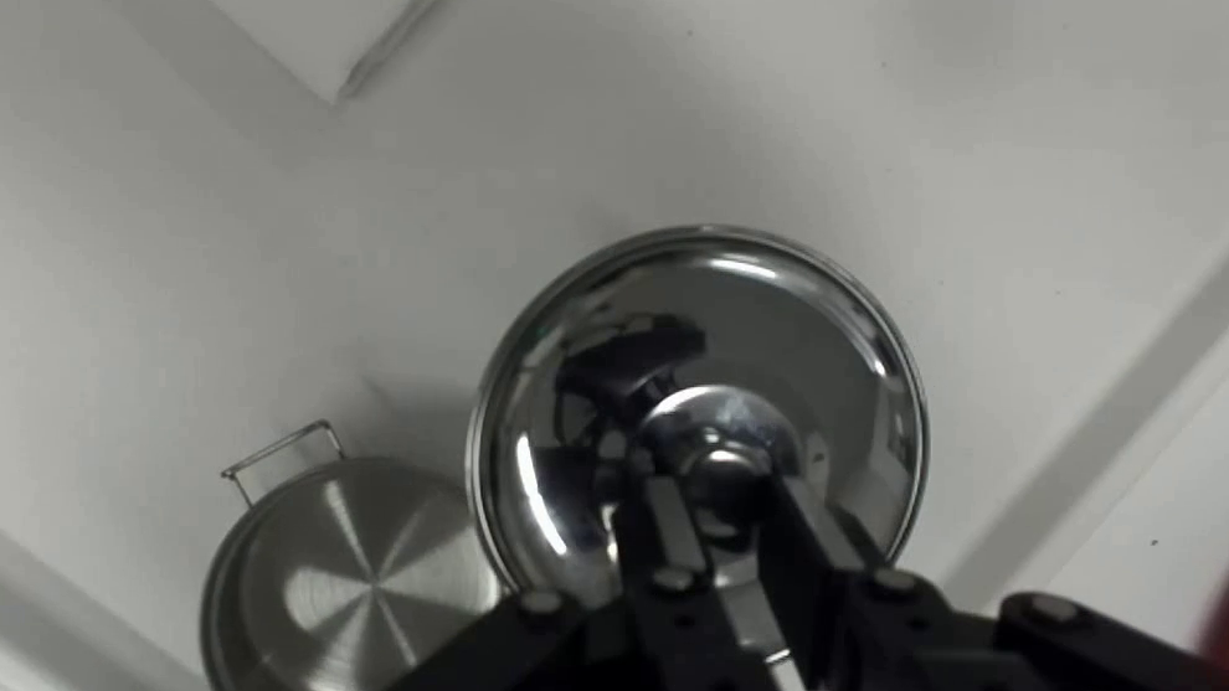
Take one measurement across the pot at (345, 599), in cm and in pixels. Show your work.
True size ≈ 8.9 cm
Opposite edges: (204, 660), (443, 475)
Apparent size = √((443 - 204)² + (660 - 475)²) = 302 px
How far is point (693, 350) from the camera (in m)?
0.188
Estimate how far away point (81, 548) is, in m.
0.287
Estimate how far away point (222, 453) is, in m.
0.290
